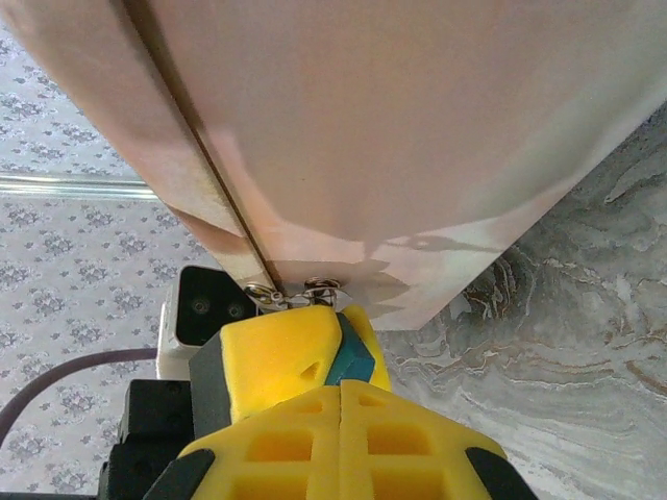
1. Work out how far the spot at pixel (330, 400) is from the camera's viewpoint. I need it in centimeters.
8.1 cm
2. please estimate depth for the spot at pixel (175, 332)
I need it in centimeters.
18.2 cm
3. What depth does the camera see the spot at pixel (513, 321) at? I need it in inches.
7.9 in
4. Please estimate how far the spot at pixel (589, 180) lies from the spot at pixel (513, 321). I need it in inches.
3.0 in
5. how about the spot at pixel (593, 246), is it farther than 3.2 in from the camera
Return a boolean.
true
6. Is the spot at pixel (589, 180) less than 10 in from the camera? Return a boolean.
true
